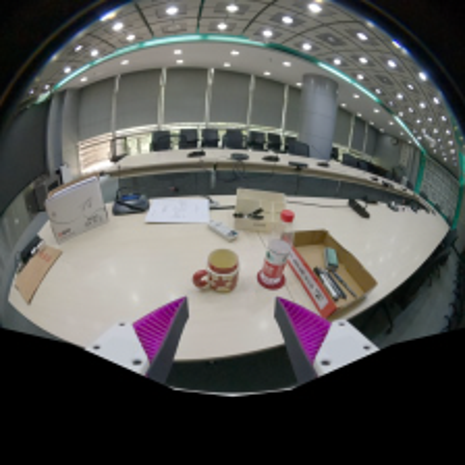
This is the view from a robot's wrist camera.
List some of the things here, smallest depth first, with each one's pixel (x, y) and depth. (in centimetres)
clear plastic bottle: [281, 239], 41.6 cm
red and white box: [324, 304], 41.8 cm
red and beige mug: [221, 275], 44.1 cm
open cardboard box: [308, 245], 69.1 cm
white remote control: [225, 231], 69.2 cm
beige box: [248, 202], 77.0 cm
white paper sheet: [160, 210], 82.0 cm

